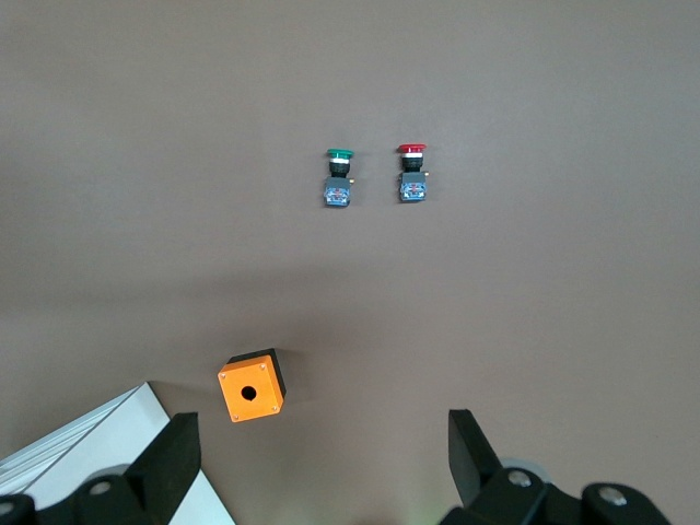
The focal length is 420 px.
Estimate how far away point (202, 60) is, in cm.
59.3
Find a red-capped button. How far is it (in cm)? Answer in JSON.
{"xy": [412, 170], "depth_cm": 60.0}
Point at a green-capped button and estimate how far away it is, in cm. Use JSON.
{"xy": [339, 174], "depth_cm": 60.3}
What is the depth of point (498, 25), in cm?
57.9
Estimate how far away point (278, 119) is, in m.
0.604
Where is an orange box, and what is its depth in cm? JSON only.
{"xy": [253, 384], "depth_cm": 60.2}
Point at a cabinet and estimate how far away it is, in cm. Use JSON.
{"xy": [97, 448], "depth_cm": 51.1}
